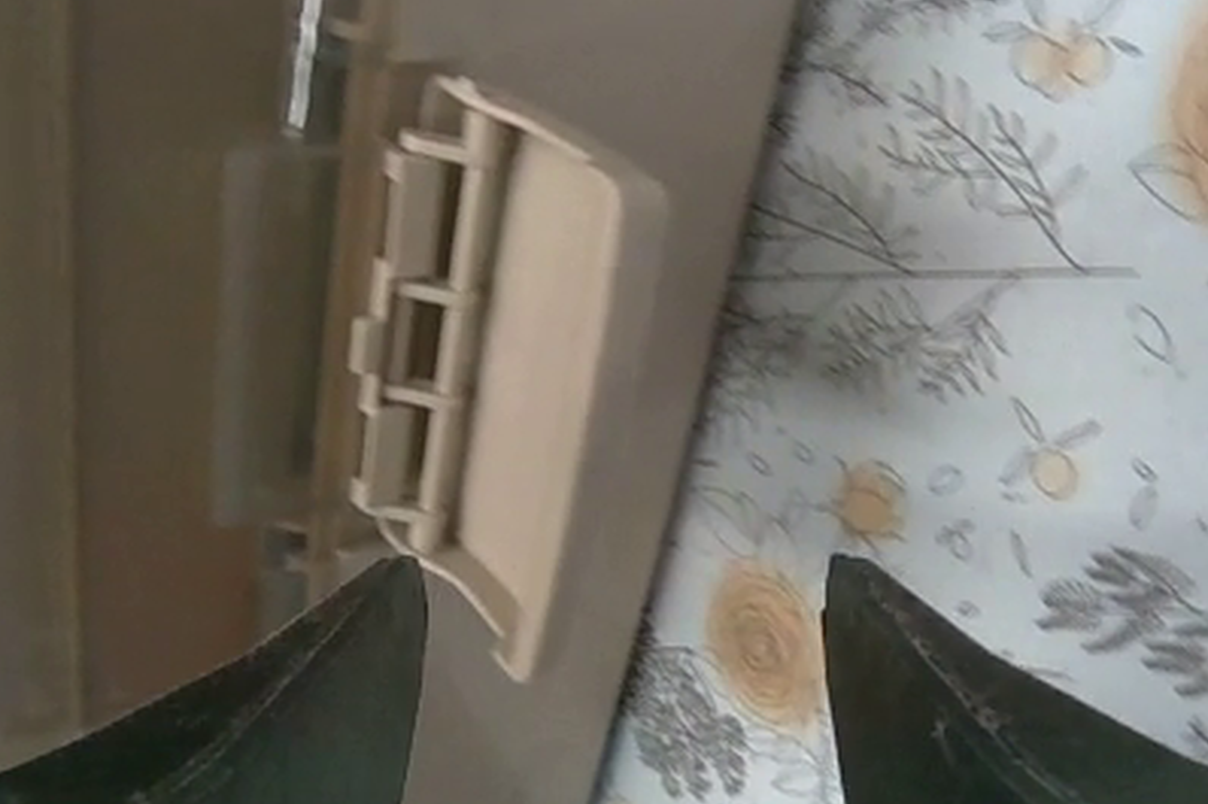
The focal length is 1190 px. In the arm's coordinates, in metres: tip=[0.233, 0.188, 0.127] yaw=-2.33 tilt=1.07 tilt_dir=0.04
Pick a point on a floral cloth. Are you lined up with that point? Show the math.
Floral cloth: at (1167, 307)
Where the gripper would land if it went straight down: (1114, 457)
Error right in the picture ~ 0.008 m
Error up in the picture ~ 0.028 m
Picture right, in the arm's axes = (cos(yaw), sin(yaw)) = (cos(-2.33), sin(-2.33)) = (-0.688, -0.725)
Picture up, in the arm's axes = (-sin(yaw), cos(yaw)) = (0.725, -0.688)
Move = error right * picture right + error up * picture up = 0.008 * (-0.688, -0.725) + 0.028 * (0.725, -0.688) = (0.015, -0.025) m
New position = tip + move = (0.233, 0.188) + (0.015, -0.025) = (0.248, 0.163) m
Length of the move = sqrt(0.015**2 + (-0.025)**2) = 0.029 m
Lined up (within 0.02 m)? 0.029 >= 0.02, so no
